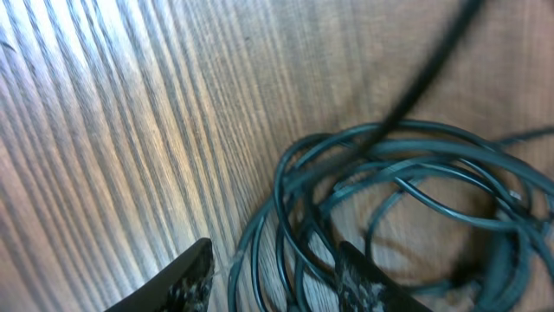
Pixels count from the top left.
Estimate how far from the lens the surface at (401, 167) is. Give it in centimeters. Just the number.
11.5
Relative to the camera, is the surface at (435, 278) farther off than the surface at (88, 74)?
yes
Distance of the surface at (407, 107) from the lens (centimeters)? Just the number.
11.1
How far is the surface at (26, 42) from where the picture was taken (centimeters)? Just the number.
10.5
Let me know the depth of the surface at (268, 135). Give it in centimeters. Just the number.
11.5
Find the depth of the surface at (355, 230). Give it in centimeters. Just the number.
12.8
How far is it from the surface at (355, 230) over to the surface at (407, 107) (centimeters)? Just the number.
5.9
